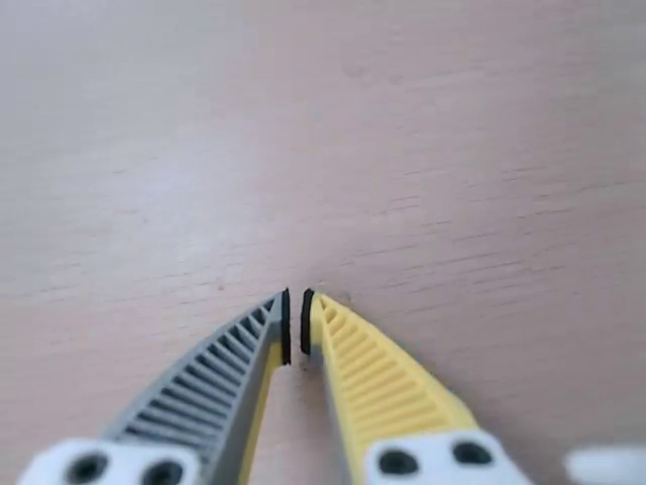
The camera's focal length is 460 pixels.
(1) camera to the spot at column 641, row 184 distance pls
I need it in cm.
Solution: 12.9 cm
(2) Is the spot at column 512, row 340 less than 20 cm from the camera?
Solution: Yes
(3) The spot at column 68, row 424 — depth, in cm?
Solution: 13.7 cm
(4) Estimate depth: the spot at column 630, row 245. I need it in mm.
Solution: 125 mm
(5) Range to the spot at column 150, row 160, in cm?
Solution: 15.2 cm
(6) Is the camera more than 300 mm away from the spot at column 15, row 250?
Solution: No
